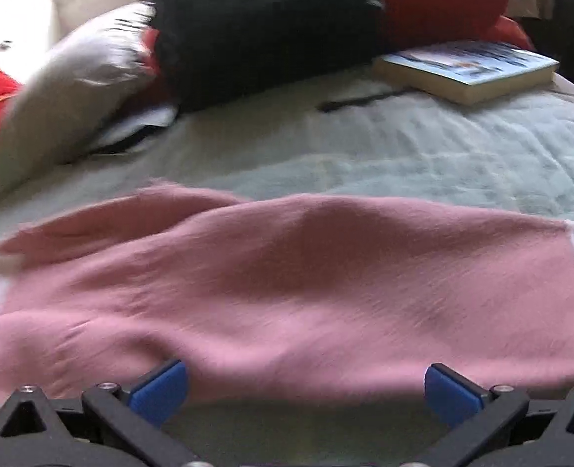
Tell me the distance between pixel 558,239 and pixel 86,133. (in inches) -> 27
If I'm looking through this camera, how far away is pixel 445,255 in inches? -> 8
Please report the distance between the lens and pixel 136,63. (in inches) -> 22
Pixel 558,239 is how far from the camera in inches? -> 8
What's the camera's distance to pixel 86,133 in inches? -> 23
